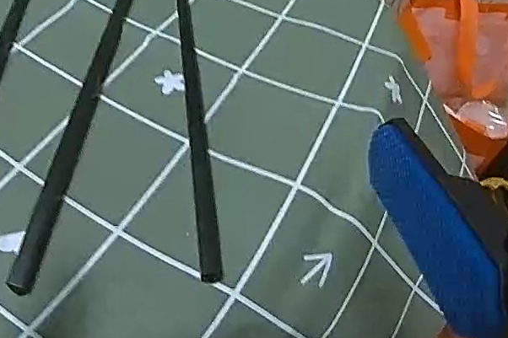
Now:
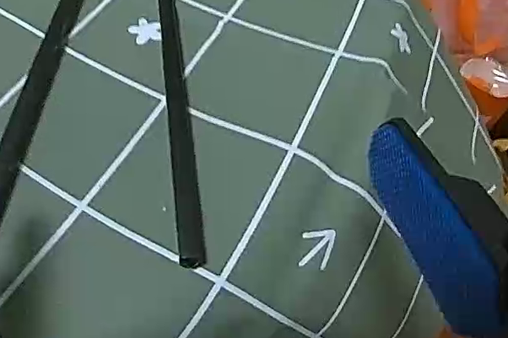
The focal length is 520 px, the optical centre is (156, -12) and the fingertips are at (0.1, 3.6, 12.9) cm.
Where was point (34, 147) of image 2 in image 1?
[75, 181]
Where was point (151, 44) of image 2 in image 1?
[175, 93]
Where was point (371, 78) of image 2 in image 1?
[366, 125]
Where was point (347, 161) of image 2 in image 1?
[344, 193]
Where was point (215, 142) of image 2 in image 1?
[231, 178]
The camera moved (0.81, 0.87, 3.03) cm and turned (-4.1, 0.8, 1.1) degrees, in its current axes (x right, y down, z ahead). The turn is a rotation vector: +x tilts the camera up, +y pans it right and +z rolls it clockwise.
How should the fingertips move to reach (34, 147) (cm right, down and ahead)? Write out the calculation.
Match in image 1: (75, 181)
Lens distortion: significant, but it mostly cancels in the depth
Without the rotation = (75, 181) rotated by (4.1, -0.8, -1.1) degrees = (73, 142)
Disparity in x = 73 − 34 = 39 px
Pixels from centre = 73 − 156 = -83 px
Depth = (focal length × move right − pixels from centre × move ahead) ÷ disparity = (520 × 0.81 − (-83) × 3.03) ÷ 39 = (421.2 − (-251.49)) ÷ 39 = 672.69 ÷ 39 = 17.2 cm
Right of the camera ≈ -4.3 cm
Down from the camera ≈ 5.6 cm
Offset = (right, down, depth) − fingertips = (-4.3, 5.6, 17.2) − (0.1, 3.6, 12.9) = (-4.4, 2.0, 4.3) cm
Would closing now pinch that exact spot? no
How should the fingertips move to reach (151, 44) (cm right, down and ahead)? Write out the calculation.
Match in image 1: (175, 93)
Lens distortion: small
Without the rotation = (175, 93) rotated by (4.1, -0.8, -1.1) degrees = (169, 54)
Disparity in x = 169 − 151 = 18 px
Pixels from centre = 169 − 156 = 13 px
Depth = (focal length × move right − pixels from centre × move ahead) ÷ disparity = (520 × 0.81 − 13 × 3.03) ÷ 18 = (421.2 − 39.39) ÷ 18 = 381.81 ÷ 18 = 21.2 cm
Right of the camera = (x − centre x) × depth ÷ focal length = (151 − 156) × 21.2 ÷ 520 = -0.2 cm
Down from the camera = (y − centre y) × depth ÷ focal length = (44 − (-12)) × 21.2 ÷ 520 = 2.3 cm
Offset = (right, down, depth) − fingertips = (-0.2, 2.3, 21.2) − (0.1, 3.6, 12.9) = (-0.3, -1.3, 8.3) cm
Would closing now pinch that exact spot? no
